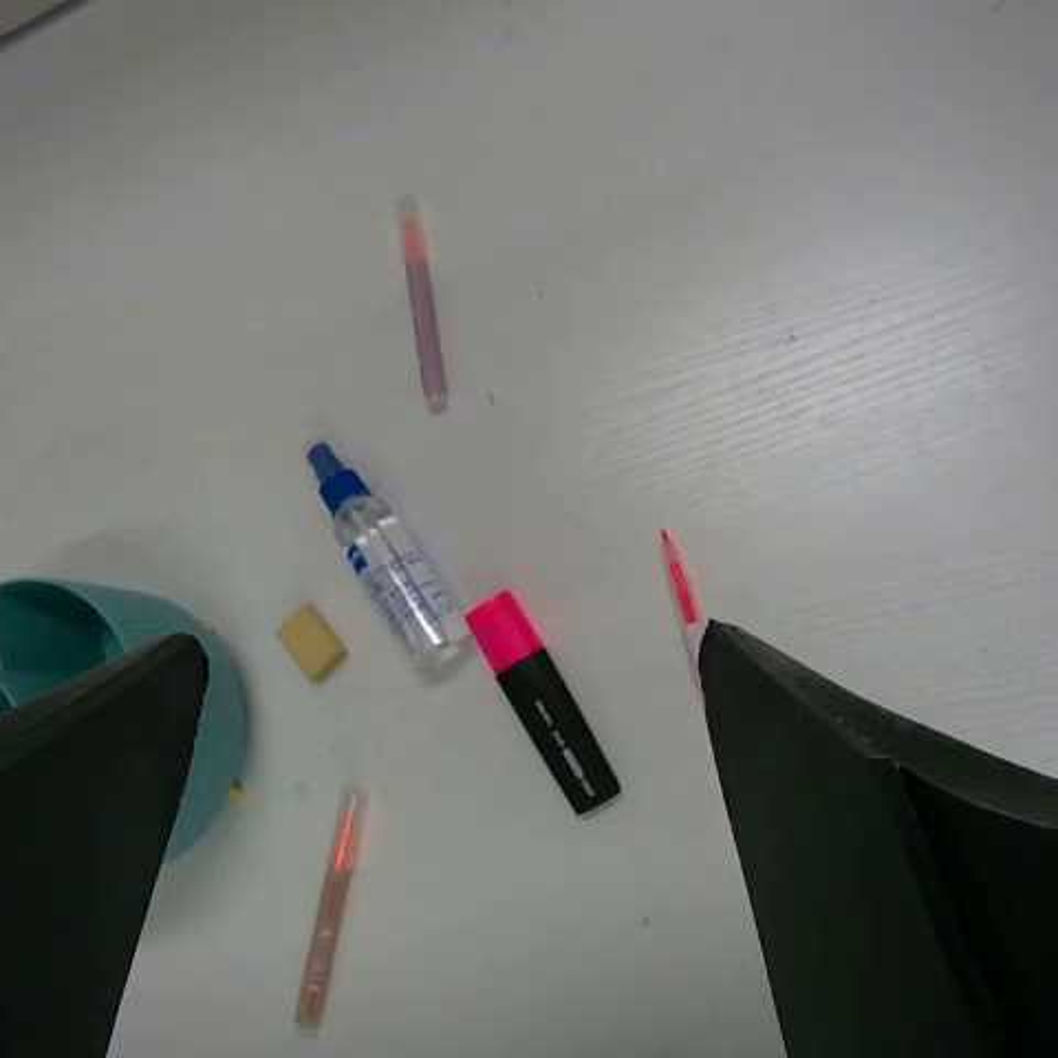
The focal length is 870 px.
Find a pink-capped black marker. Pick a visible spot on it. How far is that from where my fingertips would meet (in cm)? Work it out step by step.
Where the fingertips would meet: pixel (449, 647), depth ≈ 14.9 cm
Pink-capped black marker: pixel (523, 666), depth ≈ 39.8 cm
Ahead = object depth - fingertip depth = 39.8 - 14.9 = 24.9 cm
Right of the fingertips ≈ 2.5 cm
Down from the fingertips ≈ 4.1 cm
Distance = √(ahead² + right² + down²) = √(24.9² + 2.5² + 4.1²) = 25.4 cm
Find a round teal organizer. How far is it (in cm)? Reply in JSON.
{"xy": [23, 638], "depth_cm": 41.2}
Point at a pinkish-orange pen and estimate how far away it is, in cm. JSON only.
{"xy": [351, 810], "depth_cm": 43.1}
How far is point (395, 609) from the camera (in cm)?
40.8
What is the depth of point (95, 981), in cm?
10.8
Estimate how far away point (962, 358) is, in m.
0.371
